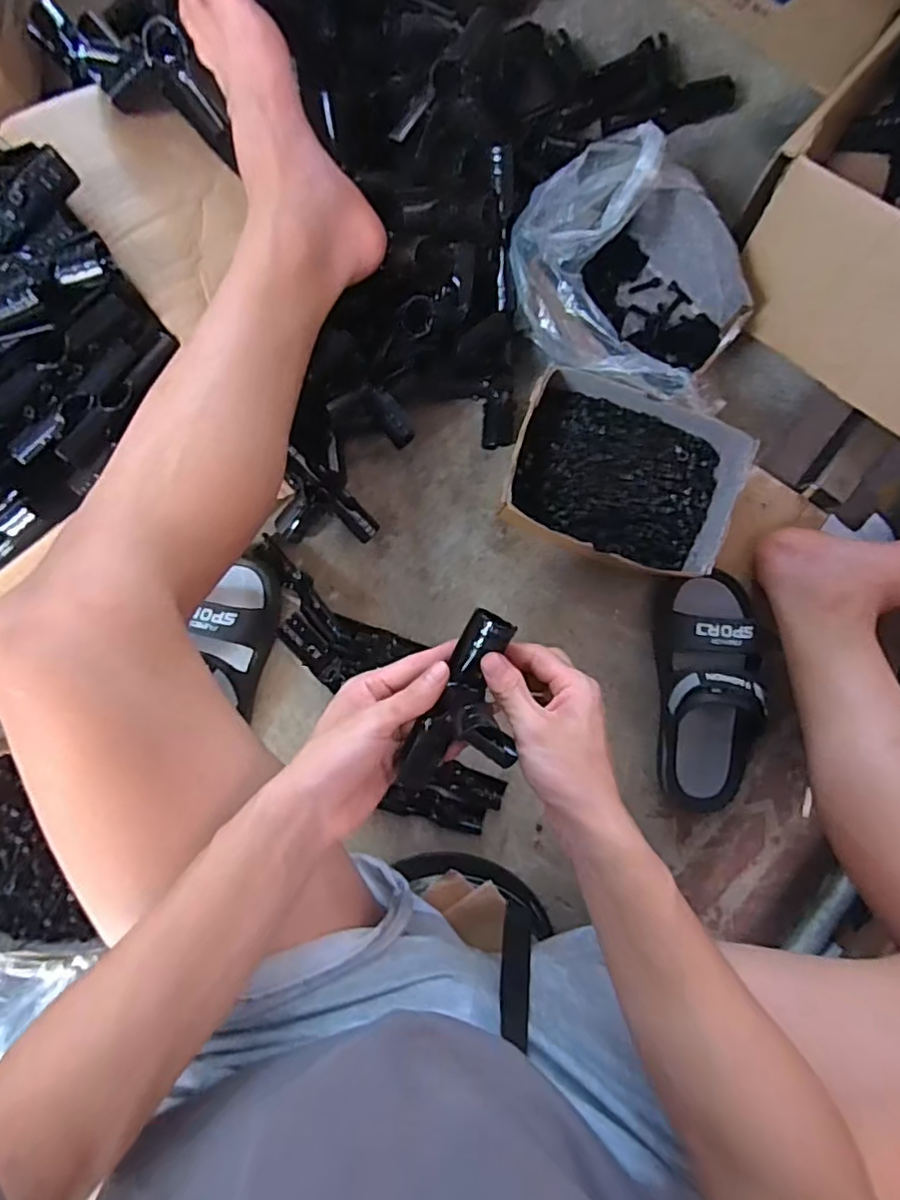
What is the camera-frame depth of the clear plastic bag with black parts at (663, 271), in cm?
58.5
